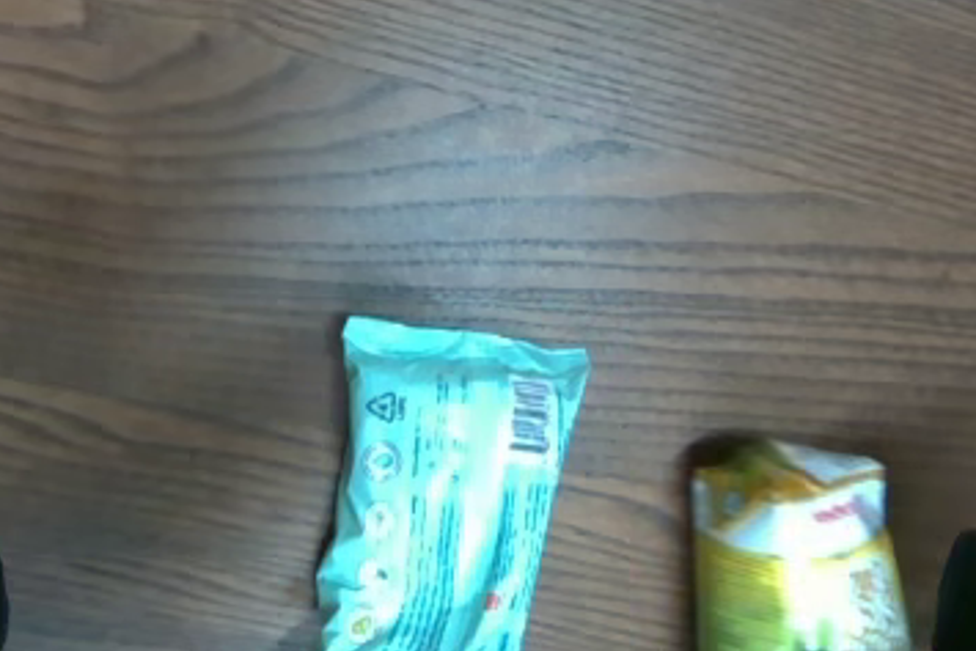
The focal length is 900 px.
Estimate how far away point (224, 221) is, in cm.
29.3
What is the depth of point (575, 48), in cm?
31.3
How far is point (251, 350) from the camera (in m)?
0.296
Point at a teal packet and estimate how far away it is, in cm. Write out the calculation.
Location: (463, 396)
Edges: (336, 515), (542, 549)
Apparent size = √((542 - 336)² + (549 - 515)²) = 209 px
Actual size ≈ 6.7 cm
Distance = focal length · actual size / apparent size = 900 · 6.7 / 209 = 28.9 cm
